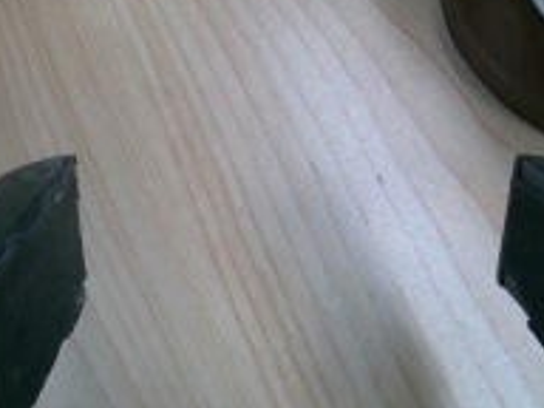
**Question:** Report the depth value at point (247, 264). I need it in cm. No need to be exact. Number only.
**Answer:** 16

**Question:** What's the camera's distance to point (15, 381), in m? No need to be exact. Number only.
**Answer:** 0.07

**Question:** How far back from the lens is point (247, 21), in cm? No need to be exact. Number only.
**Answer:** 19

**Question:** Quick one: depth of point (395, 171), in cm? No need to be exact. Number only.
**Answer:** 17

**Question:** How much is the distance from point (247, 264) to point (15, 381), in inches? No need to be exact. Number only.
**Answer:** 4

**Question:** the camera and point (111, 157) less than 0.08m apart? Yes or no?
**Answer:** No

